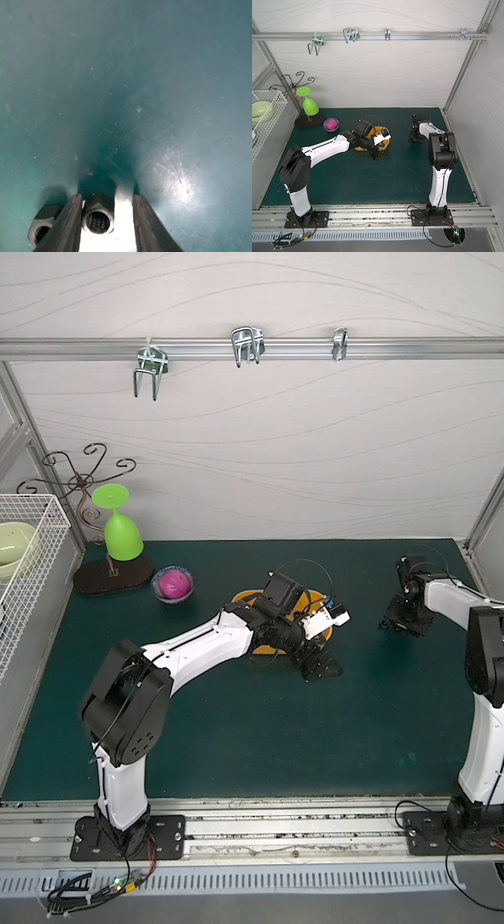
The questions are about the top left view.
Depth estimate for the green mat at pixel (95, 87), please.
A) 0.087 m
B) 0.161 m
A) 0.087 m

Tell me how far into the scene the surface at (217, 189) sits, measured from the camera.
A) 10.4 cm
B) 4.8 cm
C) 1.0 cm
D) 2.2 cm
A) 10.4 cm

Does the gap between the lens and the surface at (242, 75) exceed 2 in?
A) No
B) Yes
B) Yes

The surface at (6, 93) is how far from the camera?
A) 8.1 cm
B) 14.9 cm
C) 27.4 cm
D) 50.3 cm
A) 8.1 cm

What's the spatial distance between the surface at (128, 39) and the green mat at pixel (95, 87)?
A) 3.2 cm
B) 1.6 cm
A) 3.2 cm

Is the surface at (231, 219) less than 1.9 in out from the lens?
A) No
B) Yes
A) No

